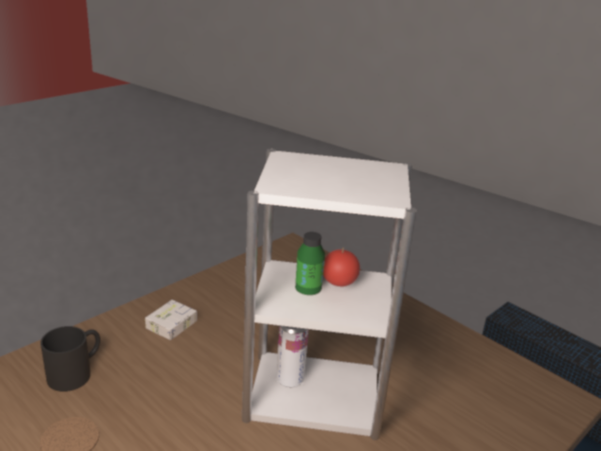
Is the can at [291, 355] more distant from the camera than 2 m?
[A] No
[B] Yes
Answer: [A]
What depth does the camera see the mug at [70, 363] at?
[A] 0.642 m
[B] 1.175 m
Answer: [B]
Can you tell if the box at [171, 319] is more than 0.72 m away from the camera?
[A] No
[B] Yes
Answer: [B]
